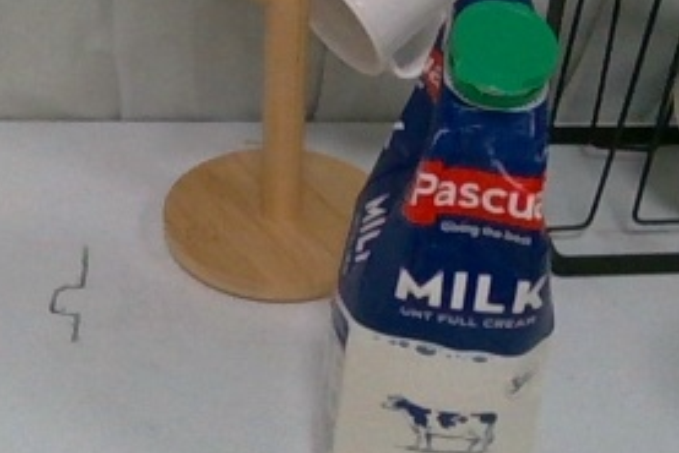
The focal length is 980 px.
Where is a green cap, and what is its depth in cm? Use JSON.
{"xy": [501, 40], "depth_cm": 27.6}
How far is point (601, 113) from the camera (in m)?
0.608
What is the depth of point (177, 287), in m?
0.495
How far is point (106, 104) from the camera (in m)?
0.615
